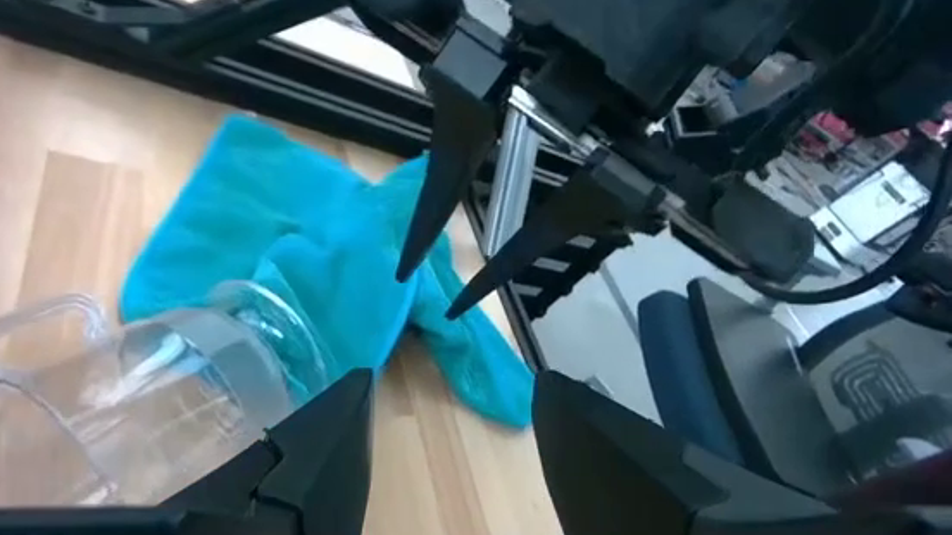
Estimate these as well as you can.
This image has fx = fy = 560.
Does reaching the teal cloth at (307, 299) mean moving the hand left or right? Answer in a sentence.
I'm going with left.
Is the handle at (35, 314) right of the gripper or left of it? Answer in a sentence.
That's left.
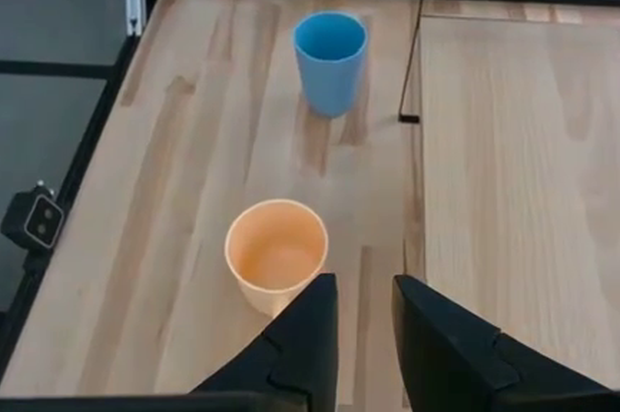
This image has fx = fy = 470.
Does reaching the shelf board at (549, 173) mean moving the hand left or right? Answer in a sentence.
I'm going with right.
